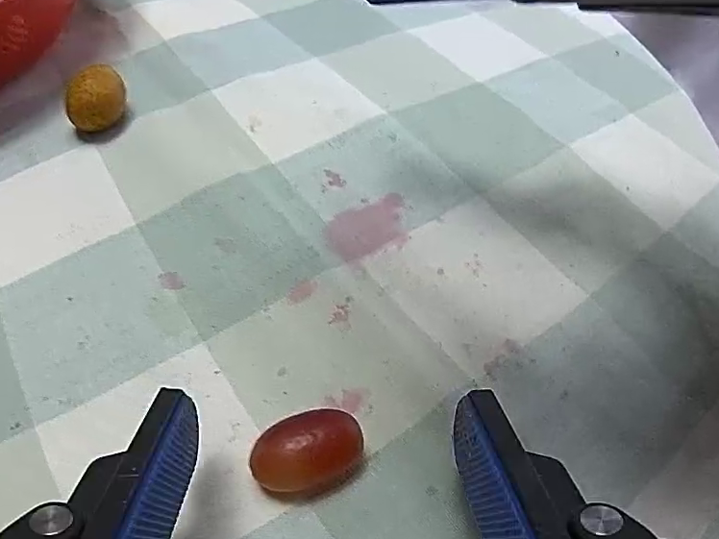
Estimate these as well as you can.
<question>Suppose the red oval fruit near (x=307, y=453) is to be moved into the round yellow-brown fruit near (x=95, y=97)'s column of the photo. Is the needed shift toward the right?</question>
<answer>no</answer>
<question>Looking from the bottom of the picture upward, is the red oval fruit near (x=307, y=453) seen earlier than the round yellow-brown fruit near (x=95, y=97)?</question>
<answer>yes</answer>
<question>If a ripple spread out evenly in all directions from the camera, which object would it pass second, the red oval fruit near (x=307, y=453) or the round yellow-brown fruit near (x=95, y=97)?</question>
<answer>the round yellow-brown fruit</answer>
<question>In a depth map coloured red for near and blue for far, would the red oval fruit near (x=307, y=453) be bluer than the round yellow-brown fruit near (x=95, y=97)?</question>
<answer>no</answer>
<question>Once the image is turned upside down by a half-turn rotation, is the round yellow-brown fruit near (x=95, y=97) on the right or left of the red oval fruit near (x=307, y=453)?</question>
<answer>right</answer>
